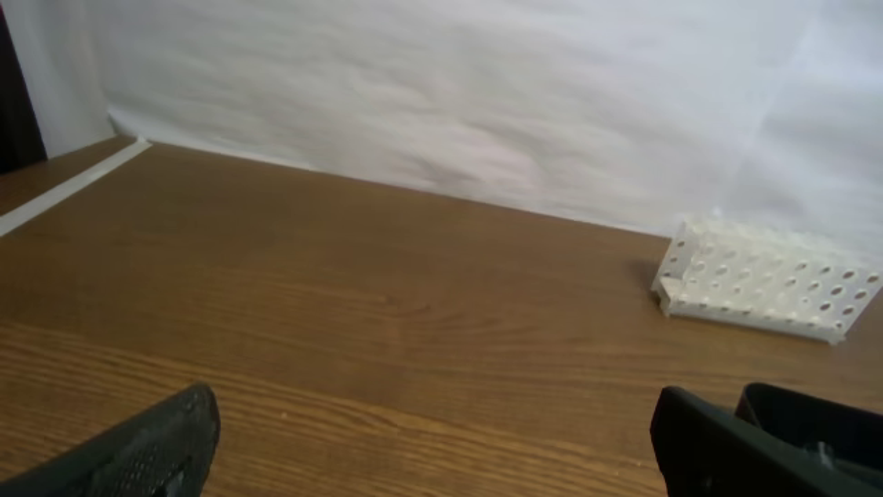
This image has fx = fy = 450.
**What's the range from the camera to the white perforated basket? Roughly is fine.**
430 mm

